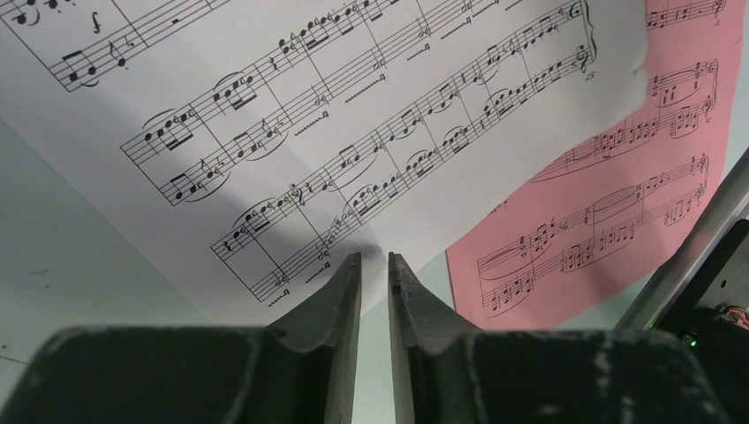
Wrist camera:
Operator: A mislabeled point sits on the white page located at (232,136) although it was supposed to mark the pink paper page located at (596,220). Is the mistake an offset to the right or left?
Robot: Left.
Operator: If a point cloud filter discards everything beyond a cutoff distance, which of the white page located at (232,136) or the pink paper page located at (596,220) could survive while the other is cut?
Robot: The white page.
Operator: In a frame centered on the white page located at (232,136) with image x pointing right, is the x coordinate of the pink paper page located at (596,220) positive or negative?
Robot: Positive.
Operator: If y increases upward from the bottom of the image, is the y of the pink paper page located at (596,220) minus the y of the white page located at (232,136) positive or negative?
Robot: Negative.
